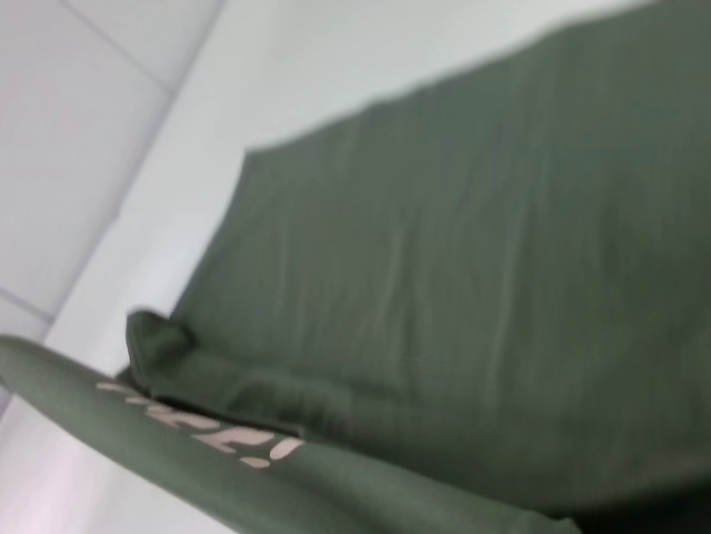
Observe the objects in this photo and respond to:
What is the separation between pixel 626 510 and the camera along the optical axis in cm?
25.6

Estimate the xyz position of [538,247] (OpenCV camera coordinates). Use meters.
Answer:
(0.091, -0.011, 0.348)

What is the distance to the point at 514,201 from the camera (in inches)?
14.87

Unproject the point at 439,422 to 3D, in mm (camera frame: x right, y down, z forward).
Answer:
(39, 76, 337)

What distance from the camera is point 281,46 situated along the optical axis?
2.589 ft

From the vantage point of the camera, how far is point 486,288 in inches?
14.20

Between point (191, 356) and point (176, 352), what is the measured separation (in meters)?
0.02

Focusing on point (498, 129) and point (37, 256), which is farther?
point (37, 256)

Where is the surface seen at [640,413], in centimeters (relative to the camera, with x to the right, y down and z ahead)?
(11.1, 5.7, 27.0)

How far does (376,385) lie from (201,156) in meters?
0.50

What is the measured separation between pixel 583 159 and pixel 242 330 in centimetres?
28.4

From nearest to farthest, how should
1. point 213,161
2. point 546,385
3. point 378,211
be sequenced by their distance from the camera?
point 546,385, point 378,211, point 213,161

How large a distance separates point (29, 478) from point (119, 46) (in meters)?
0.62

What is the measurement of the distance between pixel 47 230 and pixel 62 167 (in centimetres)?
8.9

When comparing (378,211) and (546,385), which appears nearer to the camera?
(546,385)

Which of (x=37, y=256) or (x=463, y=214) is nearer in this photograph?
(x=463, y=214)

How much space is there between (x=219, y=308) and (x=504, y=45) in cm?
29.9

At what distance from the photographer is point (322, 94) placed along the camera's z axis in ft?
2.10

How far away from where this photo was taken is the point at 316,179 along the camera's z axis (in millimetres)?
562

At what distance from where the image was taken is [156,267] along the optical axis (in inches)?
28.16

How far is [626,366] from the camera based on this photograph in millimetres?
283

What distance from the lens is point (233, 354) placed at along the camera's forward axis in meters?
0.51

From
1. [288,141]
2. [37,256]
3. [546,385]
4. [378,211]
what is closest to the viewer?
[546,385]
